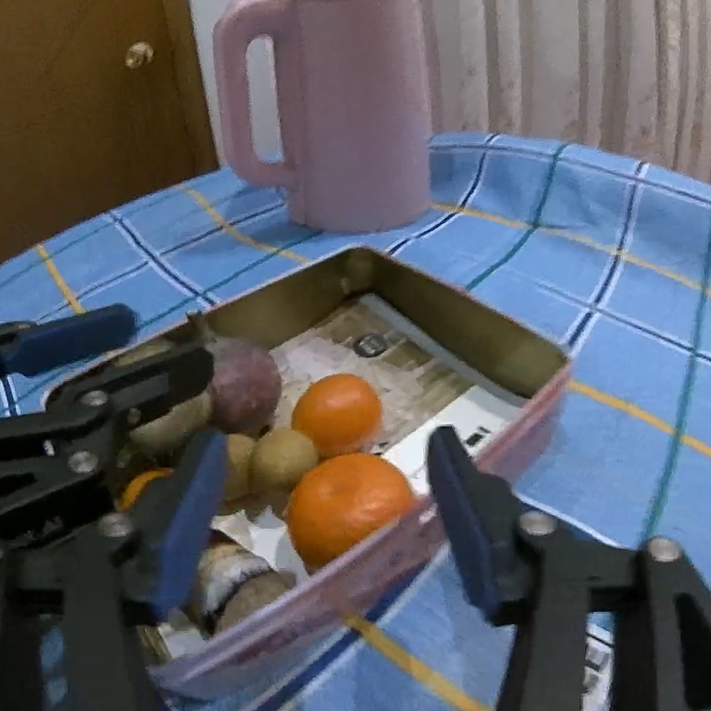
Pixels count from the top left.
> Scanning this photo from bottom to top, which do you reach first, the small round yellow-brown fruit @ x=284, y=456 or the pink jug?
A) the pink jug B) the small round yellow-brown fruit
B) the small round yellow-brown fruit
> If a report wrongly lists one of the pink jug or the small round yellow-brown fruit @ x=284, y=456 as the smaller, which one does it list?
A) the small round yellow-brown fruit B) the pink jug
B) the pink jug
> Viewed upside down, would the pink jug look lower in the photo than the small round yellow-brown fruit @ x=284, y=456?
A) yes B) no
A) yes
